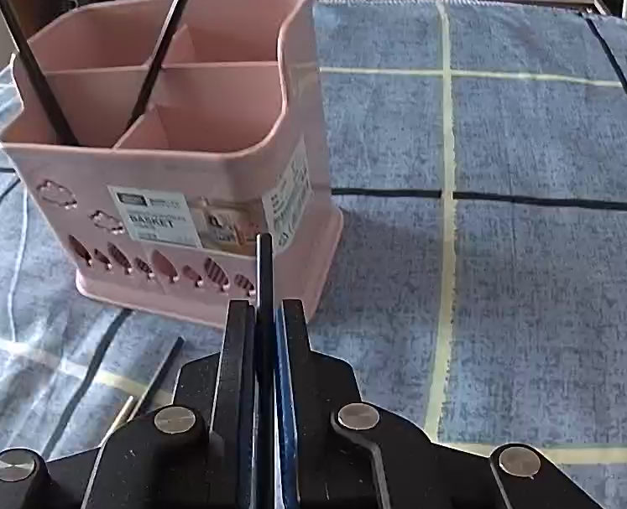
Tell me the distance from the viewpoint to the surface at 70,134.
25.0 cm.
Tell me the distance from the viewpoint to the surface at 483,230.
27.9 cm.
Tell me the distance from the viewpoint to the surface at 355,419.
7.9 cm.
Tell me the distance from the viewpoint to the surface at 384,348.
23.8 cm.
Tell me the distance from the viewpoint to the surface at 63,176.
21.1 cm.
